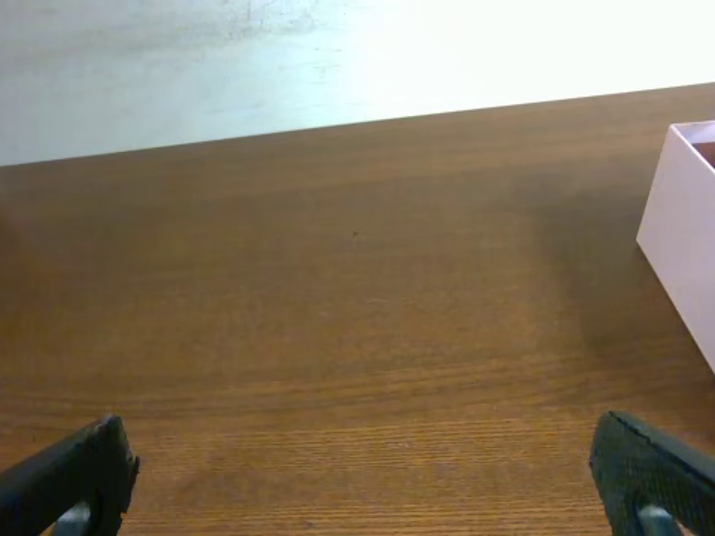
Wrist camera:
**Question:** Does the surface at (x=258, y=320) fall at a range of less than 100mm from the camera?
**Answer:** No.

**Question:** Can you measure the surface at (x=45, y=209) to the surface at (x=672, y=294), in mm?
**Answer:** Roughly 612mm.

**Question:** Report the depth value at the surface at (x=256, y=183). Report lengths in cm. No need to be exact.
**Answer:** Roughly 52cm.

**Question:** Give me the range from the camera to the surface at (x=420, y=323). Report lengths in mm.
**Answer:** Roughly 329mm.

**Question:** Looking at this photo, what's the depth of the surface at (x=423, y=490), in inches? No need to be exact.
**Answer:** Roughly 9in.

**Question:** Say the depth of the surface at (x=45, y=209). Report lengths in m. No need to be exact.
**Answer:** Roughly 0.55m.

